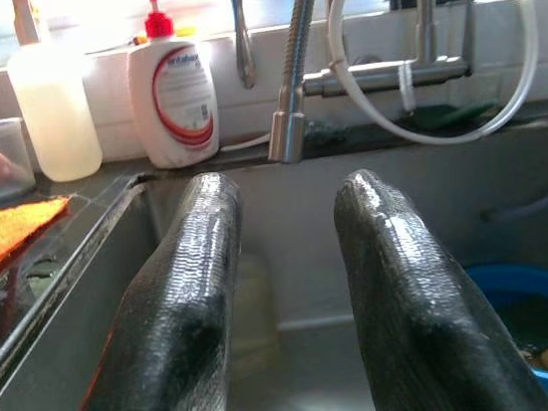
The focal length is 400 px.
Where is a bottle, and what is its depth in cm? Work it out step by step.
Position in the image: (254, 311)
Edge pixels: (254, 374), (257, 254)
Size in the image = √((257 - 254)² + (374 - 254)²) = 120 px
Physical size ≈ 13.7 cm
Distance from the camera = focal length × physical size / size in the image = 400 × 13.7 / 120 = 45.7 cm
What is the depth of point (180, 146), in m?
0.430
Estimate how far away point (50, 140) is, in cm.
43.8
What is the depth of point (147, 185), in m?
0.434
